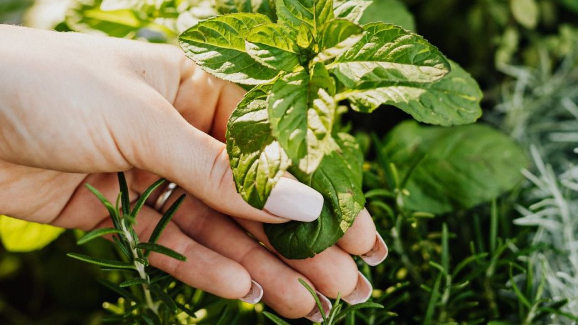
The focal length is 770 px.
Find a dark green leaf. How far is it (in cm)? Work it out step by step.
Pixel: (453, 165)
Edges: (391, 159), (524, 167)
Apparent size = sqrt((524 - 391)^2 + (167 - 159)^2) = 133 px
True size ≈ 4.4 cm
Distance from the camera = focal length * true size / apparent size = 770 * 4.4 / 133 = 25.5 cm
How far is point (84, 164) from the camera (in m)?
0.22
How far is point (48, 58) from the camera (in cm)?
21.4
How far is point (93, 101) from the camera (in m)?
0.21
